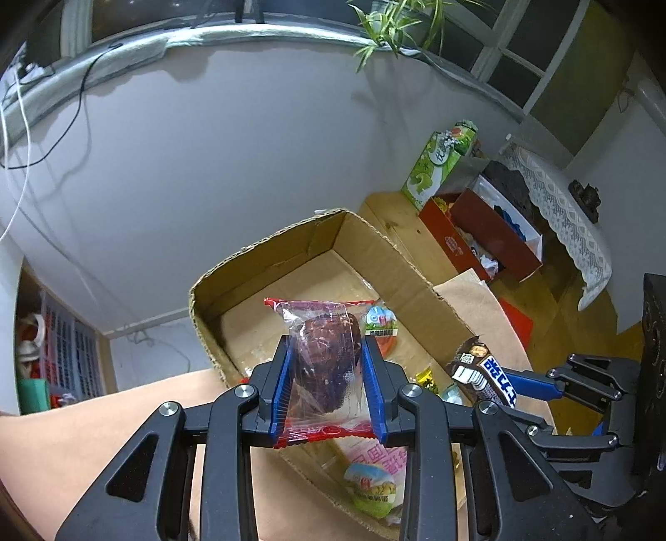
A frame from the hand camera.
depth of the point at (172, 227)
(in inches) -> Maybe 19.3 in.
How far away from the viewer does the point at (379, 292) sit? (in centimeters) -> Close to 25.7 cm.
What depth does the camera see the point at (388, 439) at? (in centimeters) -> Close to 6.6 cm.
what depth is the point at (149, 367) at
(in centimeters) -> 72.4 cm or so.
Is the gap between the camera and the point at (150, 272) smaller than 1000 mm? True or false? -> True
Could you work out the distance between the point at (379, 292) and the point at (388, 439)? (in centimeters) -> approx 19.7 cm
